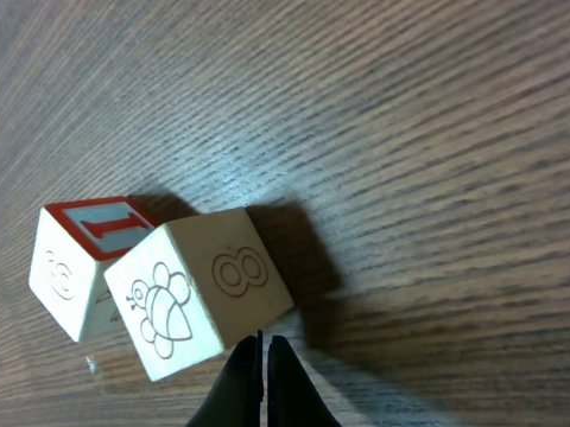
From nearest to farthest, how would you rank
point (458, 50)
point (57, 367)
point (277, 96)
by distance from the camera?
1. point (458, 50)
2. point (277, 96)
3. point (57, 367)

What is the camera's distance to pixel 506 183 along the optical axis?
76 mm

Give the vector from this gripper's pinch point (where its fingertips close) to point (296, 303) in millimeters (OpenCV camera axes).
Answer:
(8, -11, 9)

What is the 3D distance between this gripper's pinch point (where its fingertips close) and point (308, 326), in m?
0.015

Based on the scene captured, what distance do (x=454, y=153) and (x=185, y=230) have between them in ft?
0.194

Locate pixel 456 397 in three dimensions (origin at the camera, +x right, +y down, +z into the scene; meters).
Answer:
(0.038, 0.040, 0.086)

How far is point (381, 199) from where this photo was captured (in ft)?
0.290

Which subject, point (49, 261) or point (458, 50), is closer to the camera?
point (458, 50)

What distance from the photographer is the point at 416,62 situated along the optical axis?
81mm

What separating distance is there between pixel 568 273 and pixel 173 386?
122mm

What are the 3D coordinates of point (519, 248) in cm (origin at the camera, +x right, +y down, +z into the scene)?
(4.5, 0.7, 7.6)

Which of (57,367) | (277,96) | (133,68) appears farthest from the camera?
(57,367)

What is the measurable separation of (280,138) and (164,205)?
0.161 feet

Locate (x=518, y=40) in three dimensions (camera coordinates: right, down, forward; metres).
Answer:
(0.042, -0.031, 0.072)

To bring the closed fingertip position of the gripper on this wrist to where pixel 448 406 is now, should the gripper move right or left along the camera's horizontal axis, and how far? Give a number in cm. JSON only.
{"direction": "right", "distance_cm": 4.2}

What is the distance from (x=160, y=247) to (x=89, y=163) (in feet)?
0.263

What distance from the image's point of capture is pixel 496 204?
7.7cm

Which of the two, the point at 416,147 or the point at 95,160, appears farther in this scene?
the point at 95,160

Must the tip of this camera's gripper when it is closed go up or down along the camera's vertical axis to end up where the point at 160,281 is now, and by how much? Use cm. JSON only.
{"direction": "up", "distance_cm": 1.9}

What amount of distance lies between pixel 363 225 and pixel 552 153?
0.126 feet

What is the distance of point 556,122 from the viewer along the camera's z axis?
0.071 meters

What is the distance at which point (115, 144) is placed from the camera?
13.3cm

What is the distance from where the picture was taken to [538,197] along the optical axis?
7.4 centimetres

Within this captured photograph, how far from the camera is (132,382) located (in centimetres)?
14.8

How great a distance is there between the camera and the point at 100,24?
0.129 meters

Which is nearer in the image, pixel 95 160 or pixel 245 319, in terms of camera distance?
pixel 245 319

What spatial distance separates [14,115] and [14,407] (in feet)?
0.544
